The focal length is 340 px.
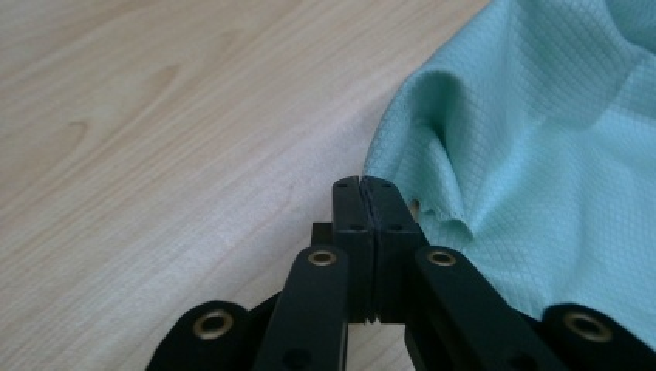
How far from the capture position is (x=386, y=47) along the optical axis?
0.584 feet

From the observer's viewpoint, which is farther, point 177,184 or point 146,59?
point 146,59

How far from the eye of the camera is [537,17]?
142 mm

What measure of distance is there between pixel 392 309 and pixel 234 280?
7.3 cm

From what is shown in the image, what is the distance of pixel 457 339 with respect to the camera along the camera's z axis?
53 mm

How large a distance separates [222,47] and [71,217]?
107 millimetres

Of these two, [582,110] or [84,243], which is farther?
[582,110]

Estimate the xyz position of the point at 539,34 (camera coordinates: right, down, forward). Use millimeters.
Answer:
(92, -66, 145)

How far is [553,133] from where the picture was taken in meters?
0.154

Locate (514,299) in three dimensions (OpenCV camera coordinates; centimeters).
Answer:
(5.8, 3.5, 10.4)

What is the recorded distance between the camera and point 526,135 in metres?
0.156

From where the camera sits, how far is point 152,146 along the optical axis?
0.505 feet

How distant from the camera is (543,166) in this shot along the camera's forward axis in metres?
0.142

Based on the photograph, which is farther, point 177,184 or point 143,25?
point 143,25

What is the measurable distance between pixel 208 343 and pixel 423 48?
6.82 inches

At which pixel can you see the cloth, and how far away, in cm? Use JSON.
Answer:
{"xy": [526, 155], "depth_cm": 14.9}

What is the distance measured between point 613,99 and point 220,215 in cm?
19.1

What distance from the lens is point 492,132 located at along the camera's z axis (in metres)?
0.133
